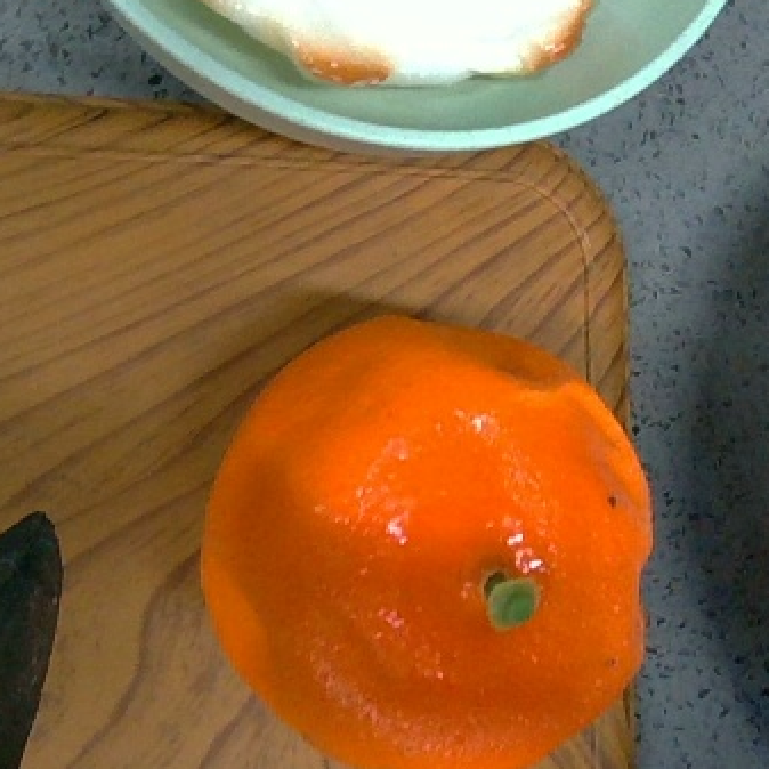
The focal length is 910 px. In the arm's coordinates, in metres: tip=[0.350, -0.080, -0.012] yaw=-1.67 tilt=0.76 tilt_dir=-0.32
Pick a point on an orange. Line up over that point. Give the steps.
Orange: at (423, 544)
Where the gripper would land: (388, 554)
Error right in the picture ≈ 0.005 m
Error up in the picture ≈ 0.001 m
Picture right, in the arm's axes = (cos(yaw), sin(yaw)) = (cos(-1.67), sin(-1.67)) = (-0.099, -0.995)
Picture up, in the arm's axes = (-sin(yaw), cos(yaw)) = (0.995, -0.099)
Move = error right * picture right + error up * picture up = 0.005 * (-0.099, -0.995) + 0.001 * (0.995, -0.099) = (0.001, -0.005) m
New position = tip + move = (0.350, -0.080) + (0.001, -0.005) = (0.351, -0.085) m
Length of the move = sqrt(0.001^2 + (-0.005)^2) = 0.005 m
Lined up before moving (within 0.02 m)? 0.005 < 0.02, so yes
